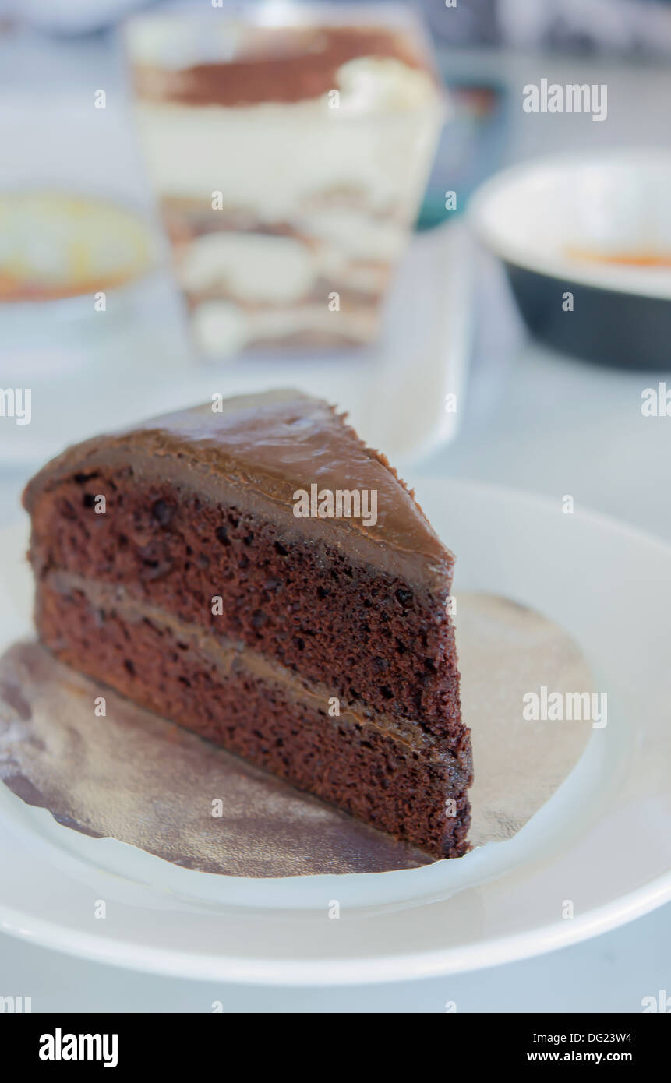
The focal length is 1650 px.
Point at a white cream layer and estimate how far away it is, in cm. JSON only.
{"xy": [288, 155], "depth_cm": 43.5}
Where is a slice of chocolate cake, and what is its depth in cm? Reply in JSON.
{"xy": [265, 602], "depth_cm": 32.5}
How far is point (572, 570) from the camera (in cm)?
35.1
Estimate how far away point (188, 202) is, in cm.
44.6
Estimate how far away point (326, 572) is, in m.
0.310
